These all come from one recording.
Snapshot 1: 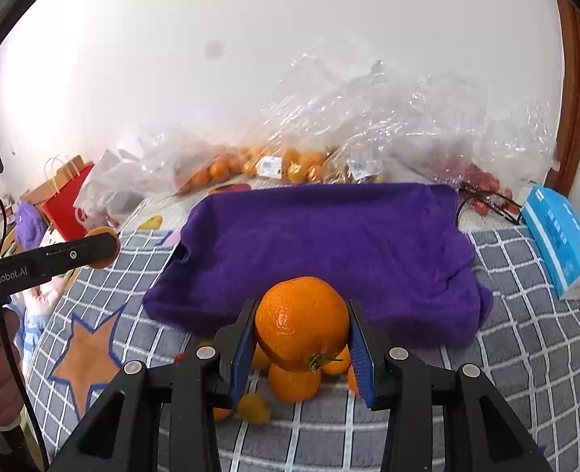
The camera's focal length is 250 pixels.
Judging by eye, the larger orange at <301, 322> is 9.1 cm from the camera.
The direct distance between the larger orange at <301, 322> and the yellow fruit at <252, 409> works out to 12.4 cm.
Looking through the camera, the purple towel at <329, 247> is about 29.3 cm away.
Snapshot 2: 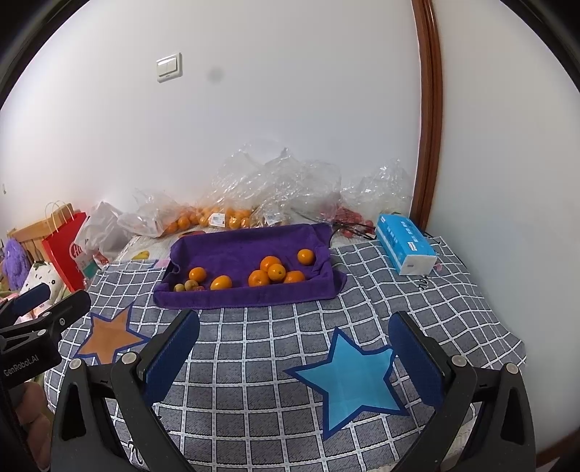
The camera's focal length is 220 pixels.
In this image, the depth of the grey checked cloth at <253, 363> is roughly 28.1 cm.
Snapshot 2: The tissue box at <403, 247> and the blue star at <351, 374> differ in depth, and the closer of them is the blue star.
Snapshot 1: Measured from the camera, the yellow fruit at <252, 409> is 15.7 cm away.
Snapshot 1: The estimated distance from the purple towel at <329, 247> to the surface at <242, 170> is 27.6 cm.
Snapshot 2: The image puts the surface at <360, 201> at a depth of 60.6 cm.
